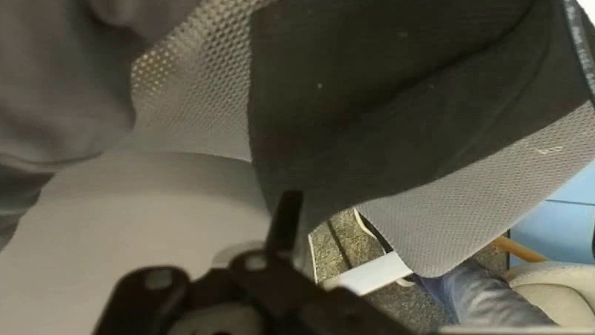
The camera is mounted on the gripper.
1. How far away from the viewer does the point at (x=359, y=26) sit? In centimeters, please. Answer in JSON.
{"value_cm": 17.8}
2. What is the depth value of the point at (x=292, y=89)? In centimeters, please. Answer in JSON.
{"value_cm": 19.3}
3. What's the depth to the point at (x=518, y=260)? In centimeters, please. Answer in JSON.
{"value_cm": 151.7}
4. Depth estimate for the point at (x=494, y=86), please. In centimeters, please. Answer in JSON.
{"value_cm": 18.7}
